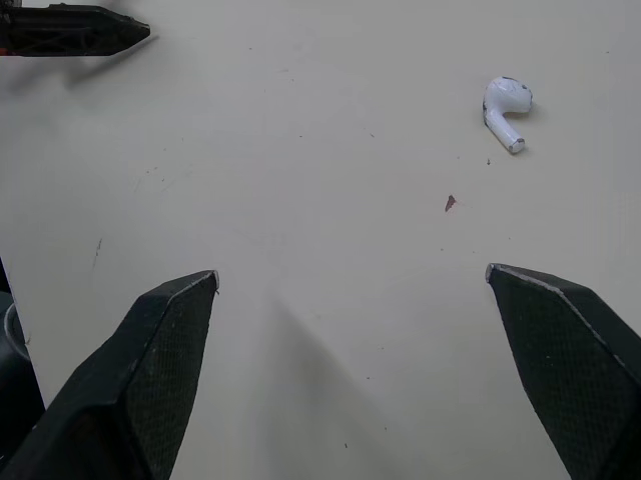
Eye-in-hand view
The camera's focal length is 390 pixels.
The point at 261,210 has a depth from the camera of 16 centimetres.
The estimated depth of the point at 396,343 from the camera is 12 centimetres.
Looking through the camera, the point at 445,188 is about 15 centimetres away.
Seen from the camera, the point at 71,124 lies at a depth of 23 centimetres.
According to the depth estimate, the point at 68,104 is 25 centimetres from the camera.
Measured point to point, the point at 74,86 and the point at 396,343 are 26 centimetres apart.
